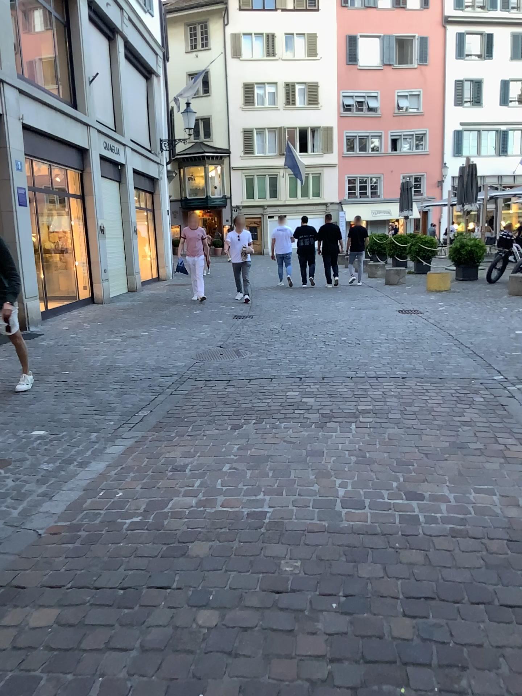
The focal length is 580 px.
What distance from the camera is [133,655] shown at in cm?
180

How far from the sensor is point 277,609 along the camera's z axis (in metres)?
1.98

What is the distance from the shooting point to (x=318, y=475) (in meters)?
3.10

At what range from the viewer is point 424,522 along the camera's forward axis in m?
2.54

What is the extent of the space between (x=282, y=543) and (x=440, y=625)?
735 millimetres

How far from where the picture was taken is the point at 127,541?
2521mm

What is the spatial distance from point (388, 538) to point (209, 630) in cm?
89

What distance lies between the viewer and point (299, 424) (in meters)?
4.00

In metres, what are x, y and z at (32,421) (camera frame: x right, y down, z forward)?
(-1.72, 0.61, 4.36)

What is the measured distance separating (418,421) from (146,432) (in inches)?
73.9

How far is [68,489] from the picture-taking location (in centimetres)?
314

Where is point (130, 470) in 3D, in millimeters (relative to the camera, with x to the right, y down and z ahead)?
(-751, 754, 3348)

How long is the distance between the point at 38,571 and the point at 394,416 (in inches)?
101

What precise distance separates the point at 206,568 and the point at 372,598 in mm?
649

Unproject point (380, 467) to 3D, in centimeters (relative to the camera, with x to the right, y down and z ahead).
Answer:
(66, 70, 317)

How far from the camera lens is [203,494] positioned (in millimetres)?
2943

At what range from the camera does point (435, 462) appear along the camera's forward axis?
3223 mm
